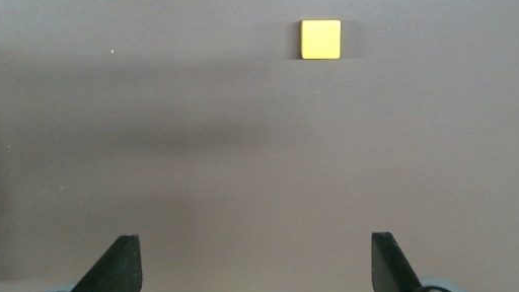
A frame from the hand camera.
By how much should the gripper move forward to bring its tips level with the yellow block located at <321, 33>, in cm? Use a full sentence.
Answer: Measured along the approach axis, the fingertips are short of the yellow block located at <321, 33> by 36.6 centimeters.
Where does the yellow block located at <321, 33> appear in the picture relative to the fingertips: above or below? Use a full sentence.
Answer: In the picture, the yellow block located at <321, 33> is above the fingertips.
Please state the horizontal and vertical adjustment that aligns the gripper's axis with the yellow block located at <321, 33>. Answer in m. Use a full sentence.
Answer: The sideways and vertical offset from the gripper's axis to the yellow block located at <321, 33> is 0.066 meters to the right and 0.101 meters up.
